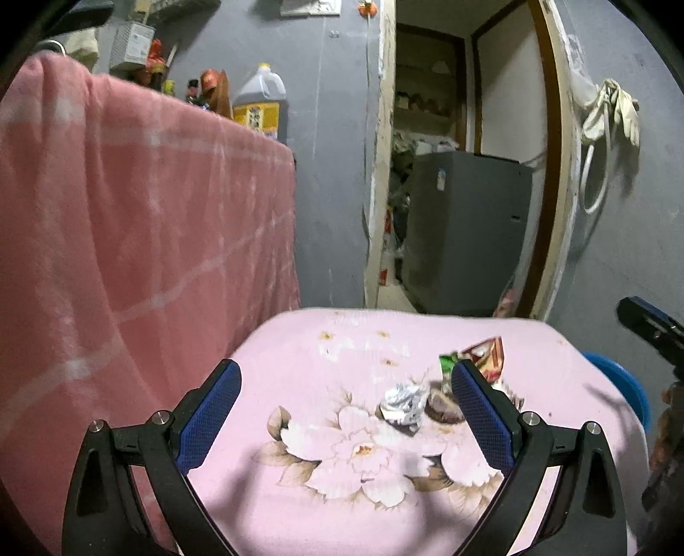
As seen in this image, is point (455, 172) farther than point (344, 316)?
Yes

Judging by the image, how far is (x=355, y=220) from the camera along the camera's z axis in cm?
68.9

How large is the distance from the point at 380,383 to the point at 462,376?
0.475 feet

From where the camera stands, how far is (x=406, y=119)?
5.373ft

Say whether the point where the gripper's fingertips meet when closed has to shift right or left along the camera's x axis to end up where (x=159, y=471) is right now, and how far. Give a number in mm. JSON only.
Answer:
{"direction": "left", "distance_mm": 45}

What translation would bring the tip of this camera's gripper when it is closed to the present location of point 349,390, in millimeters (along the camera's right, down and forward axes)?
(5, 55, 88)

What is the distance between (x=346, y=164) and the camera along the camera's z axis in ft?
2.055

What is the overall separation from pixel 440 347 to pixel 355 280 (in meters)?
0.484

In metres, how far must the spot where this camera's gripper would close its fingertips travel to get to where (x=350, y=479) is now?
0.088

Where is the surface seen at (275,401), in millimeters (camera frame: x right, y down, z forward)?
(-56, 93, 197)

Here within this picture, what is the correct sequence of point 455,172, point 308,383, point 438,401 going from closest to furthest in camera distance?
point 438,401
point 308,383
point 455,172

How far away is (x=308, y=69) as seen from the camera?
1.666 feet

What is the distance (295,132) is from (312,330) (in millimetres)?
540

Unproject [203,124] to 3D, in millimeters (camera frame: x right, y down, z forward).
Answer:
(-112, -132, 158)

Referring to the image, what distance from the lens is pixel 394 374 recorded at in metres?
0.245

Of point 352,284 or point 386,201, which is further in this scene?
point 352,284

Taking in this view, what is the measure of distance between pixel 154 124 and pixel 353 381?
25.3cm

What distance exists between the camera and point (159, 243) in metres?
0.137

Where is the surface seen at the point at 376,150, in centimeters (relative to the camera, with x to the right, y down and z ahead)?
(8.7, -36.3, 61.9)

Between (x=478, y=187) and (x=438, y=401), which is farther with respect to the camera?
(x=478, y=187)

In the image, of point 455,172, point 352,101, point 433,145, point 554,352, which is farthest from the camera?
point 433,145

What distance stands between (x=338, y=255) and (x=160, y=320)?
1.962ft

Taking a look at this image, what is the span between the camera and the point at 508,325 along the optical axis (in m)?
0.341

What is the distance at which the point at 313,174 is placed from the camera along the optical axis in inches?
24.84

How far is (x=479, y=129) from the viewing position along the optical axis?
144.8cm

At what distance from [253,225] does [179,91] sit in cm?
60.7

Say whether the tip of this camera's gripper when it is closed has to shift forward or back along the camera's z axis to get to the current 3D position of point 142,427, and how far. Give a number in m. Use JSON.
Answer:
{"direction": "back", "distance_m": 0.078}
